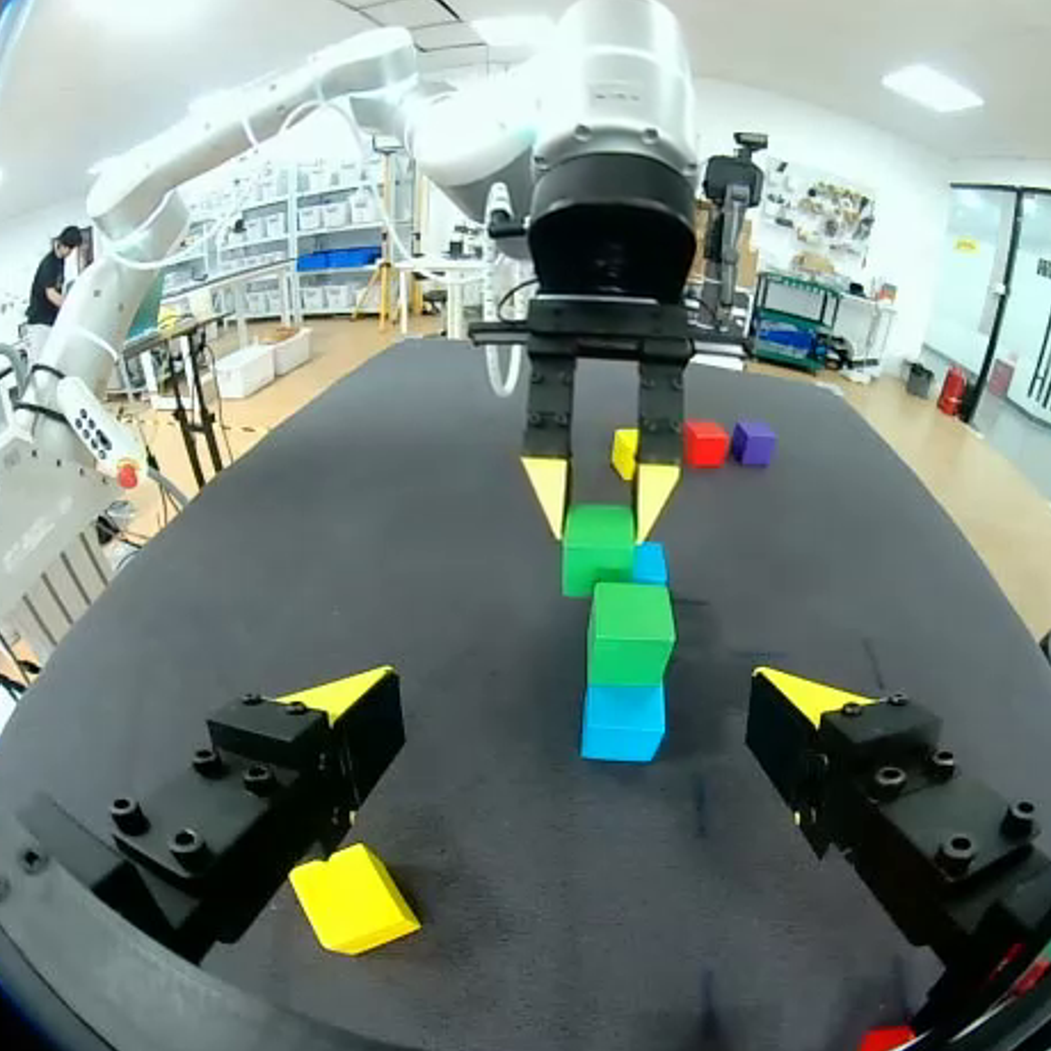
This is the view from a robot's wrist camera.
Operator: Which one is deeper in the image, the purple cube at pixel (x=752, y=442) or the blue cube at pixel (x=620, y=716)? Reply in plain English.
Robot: My answer is the purple cube.
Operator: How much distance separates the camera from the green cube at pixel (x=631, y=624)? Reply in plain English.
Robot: Maybe 173 millimetres.
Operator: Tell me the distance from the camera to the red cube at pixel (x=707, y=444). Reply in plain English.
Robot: Looks like 401 millimetres.
